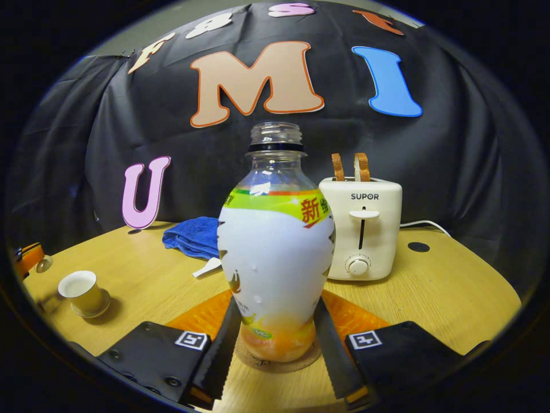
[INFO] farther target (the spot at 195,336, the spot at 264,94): the spot at 264,94
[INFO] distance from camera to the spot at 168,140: 463 millimetres
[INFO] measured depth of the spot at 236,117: 453 millimetres
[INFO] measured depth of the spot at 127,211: 479 millimetres
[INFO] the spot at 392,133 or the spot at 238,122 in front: the spot at 392,133
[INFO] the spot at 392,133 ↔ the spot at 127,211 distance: 840 millimetres
